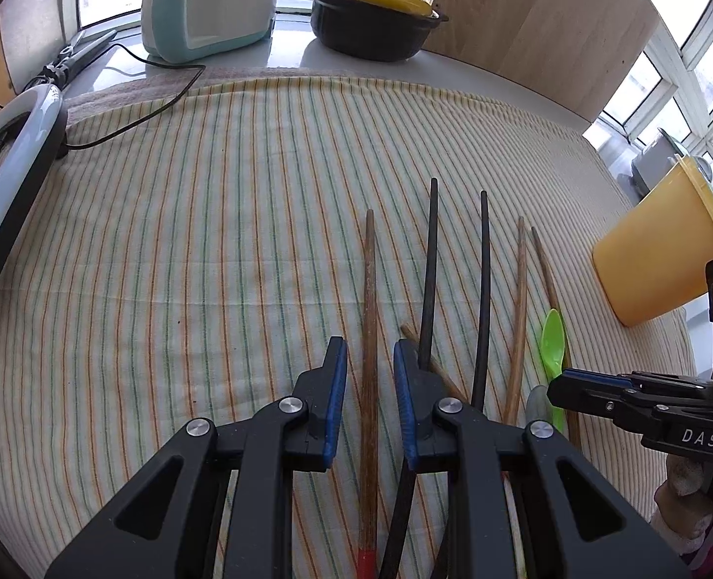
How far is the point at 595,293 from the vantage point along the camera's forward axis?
20.5 cm

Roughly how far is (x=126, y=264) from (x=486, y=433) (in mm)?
168

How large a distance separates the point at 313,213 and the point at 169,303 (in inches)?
3.55

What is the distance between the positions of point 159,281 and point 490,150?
283 millimetres

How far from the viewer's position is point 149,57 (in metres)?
0.201

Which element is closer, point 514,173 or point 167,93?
point 167,93

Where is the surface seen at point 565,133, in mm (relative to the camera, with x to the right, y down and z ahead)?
(327, -240, 345)

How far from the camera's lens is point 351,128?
0.673 feet

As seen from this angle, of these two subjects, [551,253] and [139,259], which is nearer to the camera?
[139,259]

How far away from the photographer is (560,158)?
0.983 feet

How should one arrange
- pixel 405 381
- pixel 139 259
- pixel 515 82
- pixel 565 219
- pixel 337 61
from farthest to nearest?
pixel 515 82, pixel 337 61, pixel 565 219, pixel 139 259, pixel 405 381

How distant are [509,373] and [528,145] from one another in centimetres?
27.5

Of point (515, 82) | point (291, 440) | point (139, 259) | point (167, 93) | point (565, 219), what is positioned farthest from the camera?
point (515, 82)

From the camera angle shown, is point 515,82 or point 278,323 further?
point 515,82

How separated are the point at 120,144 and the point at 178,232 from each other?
10.4 centimetres

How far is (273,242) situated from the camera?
0.150 m

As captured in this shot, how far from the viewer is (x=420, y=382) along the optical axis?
0.299 feet

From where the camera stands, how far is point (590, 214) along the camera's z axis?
0.853 ft

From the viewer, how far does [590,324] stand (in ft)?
0.617

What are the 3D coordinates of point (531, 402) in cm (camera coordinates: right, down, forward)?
(10.0, 6.7, 14.6)

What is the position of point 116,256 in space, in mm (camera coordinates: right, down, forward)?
(-126, -15, 122)

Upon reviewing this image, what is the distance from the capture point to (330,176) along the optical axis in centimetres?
17.9

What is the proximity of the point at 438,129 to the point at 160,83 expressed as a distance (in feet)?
0.869
